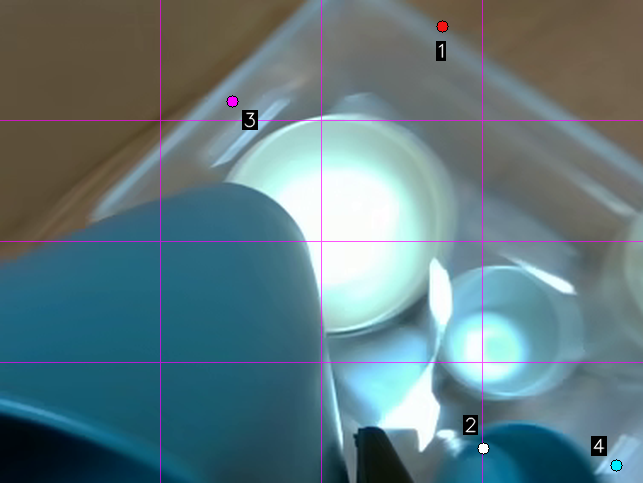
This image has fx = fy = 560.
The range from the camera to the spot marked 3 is 42.9 cm.
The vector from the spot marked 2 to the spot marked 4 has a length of 15.0 cm.
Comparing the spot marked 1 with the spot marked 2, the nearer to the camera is the spot marked 2.
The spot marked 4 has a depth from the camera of 41.9 cm.
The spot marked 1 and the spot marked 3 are 25.6 cm apart.
